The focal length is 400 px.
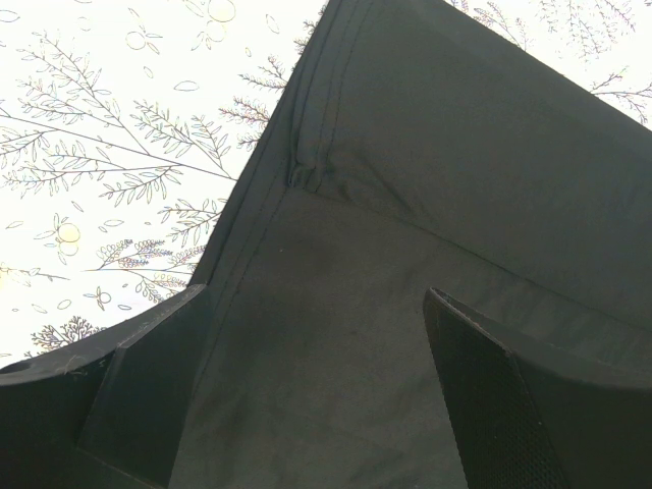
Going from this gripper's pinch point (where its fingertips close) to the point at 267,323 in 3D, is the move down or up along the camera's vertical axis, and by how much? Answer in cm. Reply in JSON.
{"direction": "down", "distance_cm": 2.3}

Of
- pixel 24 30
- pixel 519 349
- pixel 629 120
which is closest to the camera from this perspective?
pixel 519 349

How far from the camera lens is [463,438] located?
109 mm

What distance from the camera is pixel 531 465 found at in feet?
0.245

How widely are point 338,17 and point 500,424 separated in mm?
187

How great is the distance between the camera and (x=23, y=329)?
0.201 meters

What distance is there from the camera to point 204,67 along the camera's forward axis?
0.622 feet

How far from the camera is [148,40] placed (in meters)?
0.183

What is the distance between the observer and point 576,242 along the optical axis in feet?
0.776

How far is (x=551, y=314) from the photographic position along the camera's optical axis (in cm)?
24.6

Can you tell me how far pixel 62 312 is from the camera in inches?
7.97

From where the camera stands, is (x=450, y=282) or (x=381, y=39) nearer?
(x=381, y=39)

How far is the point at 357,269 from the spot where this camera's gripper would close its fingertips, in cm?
7.6

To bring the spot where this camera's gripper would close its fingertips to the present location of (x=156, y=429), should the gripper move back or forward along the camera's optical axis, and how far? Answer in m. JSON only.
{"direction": "back", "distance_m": 0.046}

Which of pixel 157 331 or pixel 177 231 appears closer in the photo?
pixel 157 331

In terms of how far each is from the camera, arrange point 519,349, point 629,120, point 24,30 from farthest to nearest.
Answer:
1. point 629,120
2. point 24,30
3. point 519,349

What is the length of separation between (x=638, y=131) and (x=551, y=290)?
104 millimetres

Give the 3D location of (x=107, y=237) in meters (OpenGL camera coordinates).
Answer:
(-0.105, 0.005, -0.198)

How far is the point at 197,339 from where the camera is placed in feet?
0.448

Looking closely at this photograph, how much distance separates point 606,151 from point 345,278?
0.168 m

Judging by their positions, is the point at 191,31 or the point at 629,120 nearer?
the point at 191,31

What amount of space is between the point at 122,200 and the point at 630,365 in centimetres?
32.8

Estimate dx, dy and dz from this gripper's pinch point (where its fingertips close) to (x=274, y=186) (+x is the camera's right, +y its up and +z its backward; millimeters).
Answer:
(-21, 49, -55)

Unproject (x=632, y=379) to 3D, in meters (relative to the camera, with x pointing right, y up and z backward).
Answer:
(0.052, -0.022, -0.066)

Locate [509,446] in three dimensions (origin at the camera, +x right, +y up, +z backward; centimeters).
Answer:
(4.0, -4.2, -8.3)

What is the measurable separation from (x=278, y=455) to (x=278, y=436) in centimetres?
1.3

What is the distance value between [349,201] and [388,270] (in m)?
0.045
